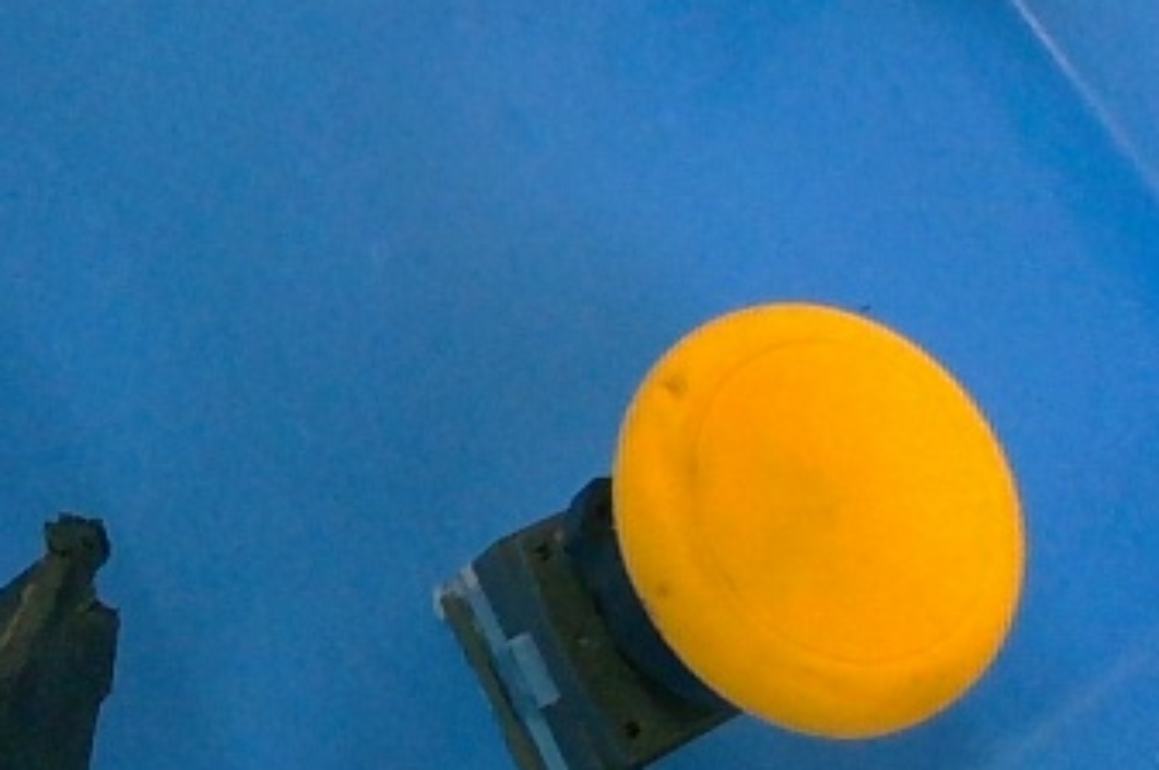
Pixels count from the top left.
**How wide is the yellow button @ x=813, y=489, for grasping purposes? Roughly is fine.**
About 4 cm.

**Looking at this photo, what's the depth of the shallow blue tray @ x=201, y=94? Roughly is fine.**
About 20 cm.

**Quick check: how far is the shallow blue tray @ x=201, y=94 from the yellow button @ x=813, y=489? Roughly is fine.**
About 12 cm.

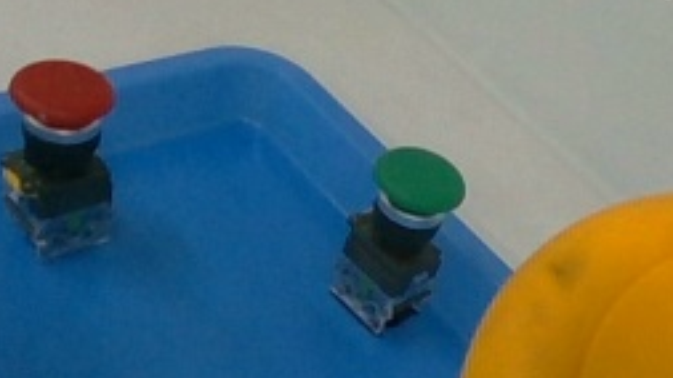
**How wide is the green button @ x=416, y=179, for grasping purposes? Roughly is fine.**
About 4 cm.

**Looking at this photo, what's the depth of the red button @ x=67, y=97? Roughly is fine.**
About 39 cm.

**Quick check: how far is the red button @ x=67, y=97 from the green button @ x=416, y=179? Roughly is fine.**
About 13 cm.

